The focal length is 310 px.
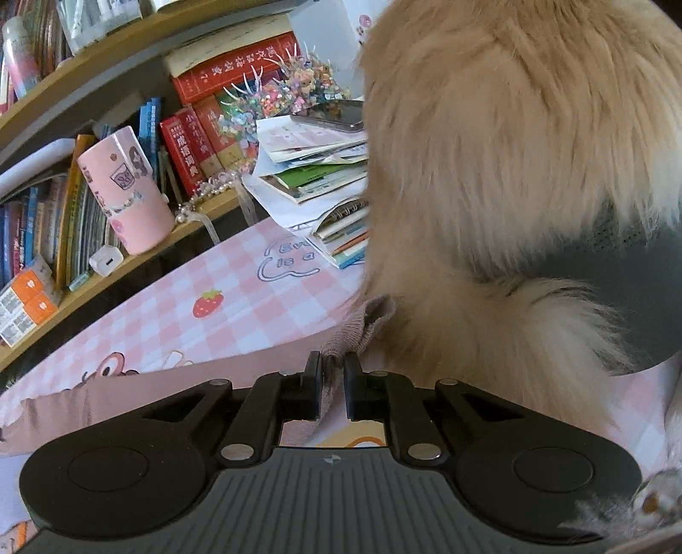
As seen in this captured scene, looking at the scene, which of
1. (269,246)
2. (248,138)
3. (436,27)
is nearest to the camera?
(436,27)

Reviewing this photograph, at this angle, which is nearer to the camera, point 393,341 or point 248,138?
point 393,341

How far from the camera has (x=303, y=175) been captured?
0.861 ft

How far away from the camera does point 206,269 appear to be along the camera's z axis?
371 mm

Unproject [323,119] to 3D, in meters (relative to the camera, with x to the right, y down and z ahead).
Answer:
(-0.007, -0.196, 0.345)

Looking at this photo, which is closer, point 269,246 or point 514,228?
point 514,228

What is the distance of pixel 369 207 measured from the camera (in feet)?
0.806

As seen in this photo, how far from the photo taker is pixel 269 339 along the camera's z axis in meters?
0.257

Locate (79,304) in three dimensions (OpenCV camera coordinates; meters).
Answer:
(-0.373, 0.032, 0.367)

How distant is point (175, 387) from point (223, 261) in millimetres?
176

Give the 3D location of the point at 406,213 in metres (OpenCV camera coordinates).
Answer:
(0.052, -0.047, 0.208)

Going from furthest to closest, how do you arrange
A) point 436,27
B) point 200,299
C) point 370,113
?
1. point 200,299
2. point 370,113
3. point 436,27

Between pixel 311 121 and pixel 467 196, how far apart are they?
262 mm

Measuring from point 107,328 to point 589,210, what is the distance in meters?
0.488

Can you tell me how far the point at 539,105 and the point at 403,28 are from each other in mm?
95

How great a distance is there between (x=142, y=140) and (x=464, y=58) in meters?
0.441

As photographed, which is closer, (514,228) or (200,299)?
(514,228)

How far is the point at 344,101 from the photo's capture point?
1.318 ft

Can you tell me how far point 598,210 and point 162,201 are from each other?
45.7 cm

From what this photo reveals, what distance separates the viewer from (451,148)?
14.9 centimetres

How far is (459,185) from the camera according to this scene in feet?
0.513

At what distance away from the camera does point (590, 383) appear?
0.111m

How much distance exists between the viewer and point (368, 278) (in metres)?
0.261
